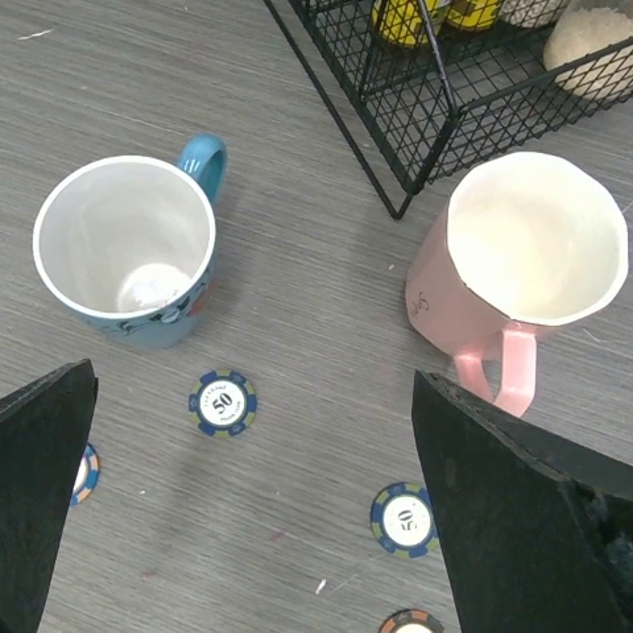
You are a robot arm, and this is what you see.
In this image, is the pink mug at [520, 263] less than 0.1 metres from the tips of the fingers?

No.

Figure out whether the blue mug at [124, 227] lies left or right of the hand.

Left.

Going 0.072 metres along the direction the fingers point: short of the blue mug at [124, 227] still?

Yes.

